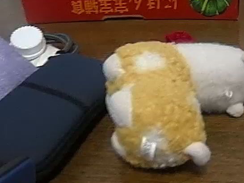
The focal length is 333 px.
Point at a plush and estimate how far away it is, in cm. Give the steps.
Location: (156, 108)
Endpoints: (108, 112), (197, 100)
Span in the image = sqrt((197 - 108)^2 + (112 - 100)^2) = 90 px
True span: about 5.4 cm
Distance = focal length * true span / span in the image = 333 * 5.4 / 90 = 20.0 cm
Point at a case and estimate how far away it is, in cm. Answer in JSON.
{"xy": [40, 112], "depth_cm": 22.6}
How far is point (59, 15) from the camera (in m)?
0.487
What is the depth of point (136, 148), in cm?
18.8
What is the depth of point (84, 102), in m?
0.242
